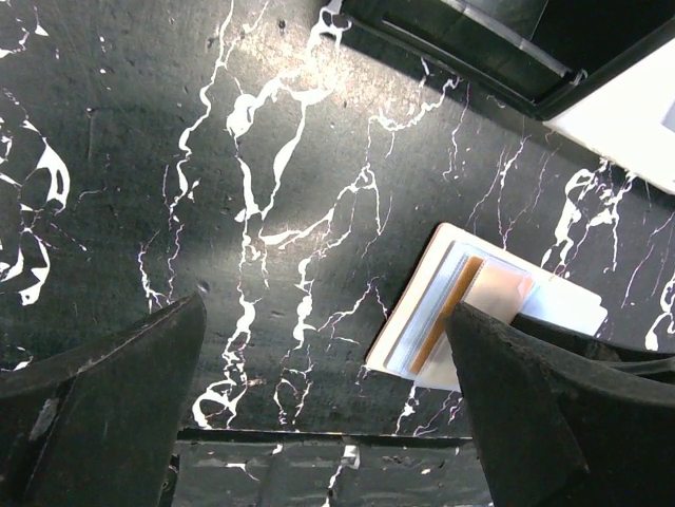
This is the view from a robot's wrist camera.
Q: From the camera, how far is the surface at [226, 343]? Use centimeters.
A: 23.7 cm
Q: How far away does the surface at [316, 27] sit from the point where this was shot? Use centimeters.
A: 19.4 cm
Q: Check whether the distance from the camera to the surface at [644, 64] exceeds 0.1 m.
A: Yep
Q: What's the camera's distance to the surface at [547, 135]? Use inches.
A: 9.8 in
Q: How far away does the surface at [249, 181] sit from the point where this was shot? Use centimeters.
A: 21.0 cm
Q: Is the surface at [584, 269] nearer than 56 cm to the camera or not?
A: Yep
